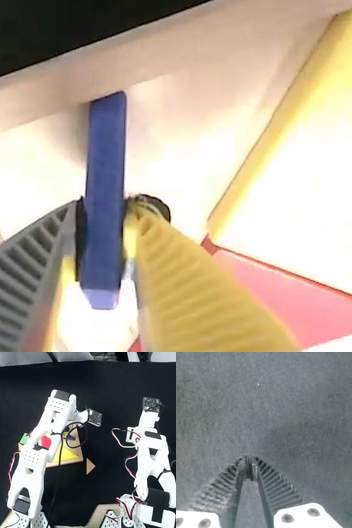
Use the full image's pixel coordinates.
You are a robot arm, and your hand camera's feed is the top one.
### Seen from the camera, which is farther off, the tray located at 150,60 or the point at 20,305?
the tray located at 150,60

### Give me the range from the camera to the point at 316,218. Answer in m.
0.150 meters

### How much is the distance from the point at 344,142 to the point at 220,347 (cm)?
7.2 centimeters

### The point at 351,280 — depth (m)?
0.166 meters

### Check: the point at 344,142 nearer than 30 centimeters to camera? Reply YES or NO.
YES

